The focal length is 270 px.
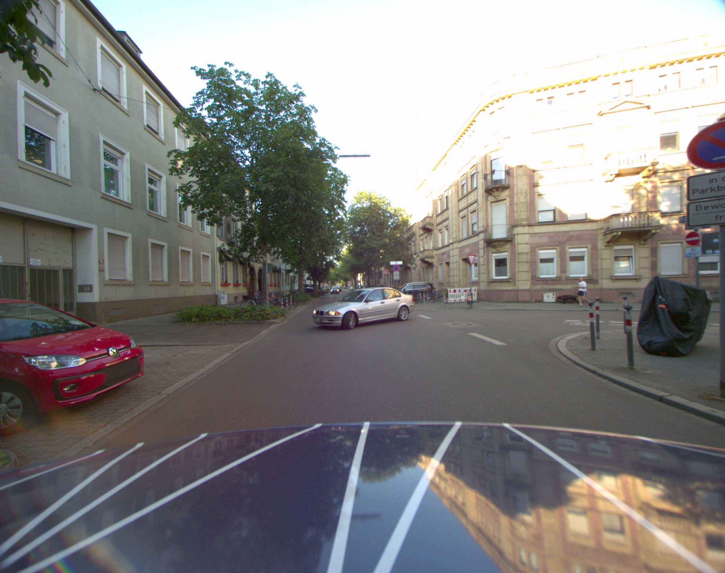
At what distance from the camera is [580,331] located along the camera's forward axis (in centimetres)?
873

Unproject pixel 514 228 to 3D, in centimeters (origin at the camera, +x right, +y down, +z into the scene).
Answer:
(1008, -383, 1769)

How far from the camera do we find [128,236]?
1217 centimetres

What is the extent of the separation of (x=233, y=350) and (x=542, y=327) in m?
10.2

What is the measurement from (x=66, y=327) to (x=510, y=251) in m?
20.1

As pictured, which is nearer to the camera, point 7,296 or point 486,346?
point 486,346

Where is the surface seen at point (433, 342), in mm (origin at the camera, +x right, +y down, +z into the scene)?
(2000, 1555, 7480)

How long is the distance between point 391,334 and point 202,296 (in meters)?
15.2

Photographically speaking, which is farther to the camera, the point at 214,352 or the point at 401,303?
the point at 401,303

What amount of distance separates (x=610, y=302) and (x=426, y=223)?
58.0 feet

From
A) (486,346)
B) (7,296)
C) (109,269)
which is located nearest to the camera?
(486,346)

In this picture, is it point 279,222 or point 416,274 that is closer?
point 279,222

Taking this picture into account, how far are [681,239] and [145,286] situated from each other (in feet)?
94.6

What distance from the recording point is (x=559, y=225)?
1693 centimetres

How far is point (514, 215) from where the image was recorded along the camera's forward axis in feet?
58.3

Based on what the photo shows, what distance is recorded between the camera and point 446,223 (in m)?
26.4

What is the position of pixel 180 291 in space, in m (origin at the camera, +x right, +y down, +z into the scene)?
(-10.56, 0.31, 16.02)

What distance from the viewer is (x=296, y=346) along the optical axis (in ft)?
24.8

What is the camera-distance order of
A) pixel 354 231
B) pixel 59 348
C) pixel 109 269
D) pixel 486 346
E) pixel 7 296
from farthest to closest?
pixel 354 231
pixel 109 269
pixel 7 296
pixel 486 346
pixel 59 348

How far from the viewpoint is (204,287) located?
1880 cm

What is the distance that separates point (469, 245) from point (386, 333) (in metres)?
15.9

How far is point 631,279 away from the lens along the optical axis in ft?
51.4

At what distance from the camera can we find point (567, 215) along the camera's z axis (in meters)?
16.8
